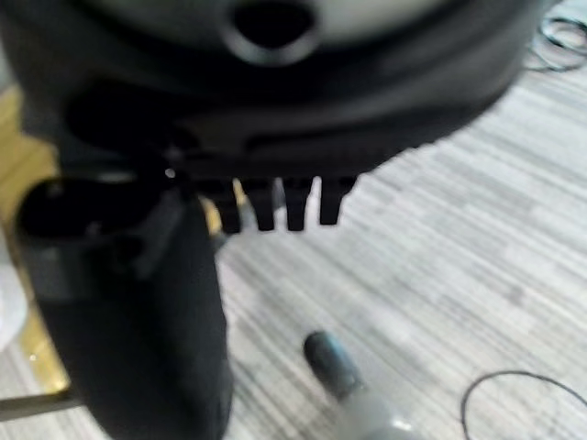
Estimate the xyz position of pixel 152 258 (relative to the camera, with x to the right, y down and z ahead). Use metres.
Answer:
(-0.031, 0.007, 0.062)

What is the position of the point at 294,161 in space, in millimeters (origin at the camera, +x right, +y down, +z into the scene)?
(0, -17, 69)

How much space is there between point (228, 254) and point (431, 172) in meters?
0.486

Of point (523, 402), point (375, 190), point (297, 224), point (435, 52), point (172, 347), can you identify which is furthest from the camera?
point (375, 190)

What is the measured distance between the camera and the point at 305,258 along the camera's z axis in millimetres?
584

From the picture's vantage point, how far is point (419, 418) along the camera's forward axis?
44.6cm

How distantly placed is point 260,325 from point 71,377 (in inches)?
19.62

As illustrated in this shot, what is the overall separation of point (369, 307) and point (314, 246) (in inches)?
6.46

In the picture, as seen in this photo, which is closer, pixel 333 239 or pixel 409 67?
pixel 409 67

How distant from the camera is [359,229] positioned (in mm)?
590

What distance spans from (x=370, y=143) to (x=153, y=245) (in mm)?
53

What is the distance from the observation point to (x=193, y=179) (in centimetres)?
7.7

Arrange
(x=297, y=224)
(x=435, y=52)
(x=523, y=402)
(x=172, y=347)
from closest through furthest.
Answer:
(x=435, y=52), (x=172, y=347), (x=297, y=224), (x=523, y=402)

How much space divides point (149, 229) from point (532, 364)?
620 mm

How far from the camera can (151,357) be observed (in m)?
0.072

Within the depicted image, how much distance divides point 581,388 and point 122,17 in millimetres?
678

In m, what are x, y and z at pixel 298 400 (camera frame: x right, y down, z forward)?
(0.009, 0.299, 0.484)

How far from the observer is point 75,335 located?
6.2 centimetres

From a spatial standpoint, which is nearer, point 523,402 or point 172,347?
point 172,347

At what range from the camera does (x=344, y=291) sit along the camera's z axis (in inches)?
21.43

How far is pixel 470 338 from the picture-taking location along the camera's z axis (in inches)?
18.92

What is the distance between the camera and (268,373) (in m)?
0.509
